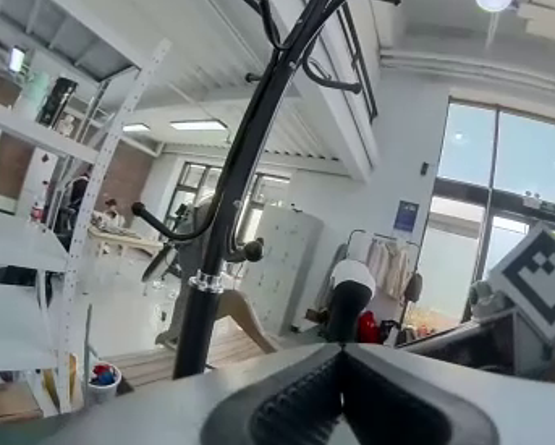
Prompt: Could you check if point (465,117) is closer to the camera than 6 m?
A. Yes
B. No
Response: A

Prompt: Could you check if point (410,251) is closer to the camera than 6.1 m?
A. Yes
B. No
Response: A

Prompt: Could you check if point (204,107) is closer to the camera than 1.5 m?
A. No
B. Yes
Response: A

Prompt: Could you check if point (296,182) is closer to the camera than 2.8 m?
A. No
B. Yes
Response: A

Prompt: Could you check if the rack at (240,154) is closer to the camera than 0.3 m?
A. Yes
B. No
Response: B

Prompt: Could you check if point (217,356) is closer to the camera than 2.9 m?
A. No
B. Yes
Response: B

